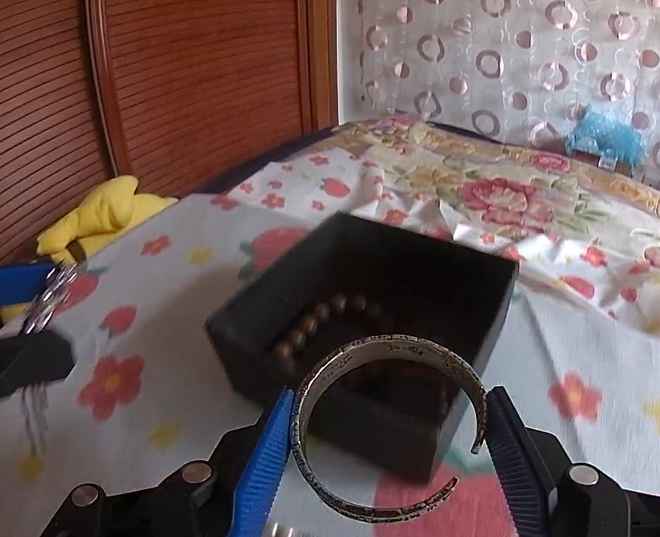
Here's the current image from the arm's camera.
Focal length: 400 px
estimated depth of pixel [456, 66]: 177.7cm.
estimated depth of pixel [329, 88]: 215.0cm.
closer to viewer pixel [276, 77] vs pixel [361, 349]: Pixel [361, 349].
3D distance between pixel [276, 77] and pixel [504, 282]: 114.5cm.
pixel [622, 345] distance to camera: 21.7cm.
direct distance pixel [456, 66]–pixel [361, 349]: 204.9cm.
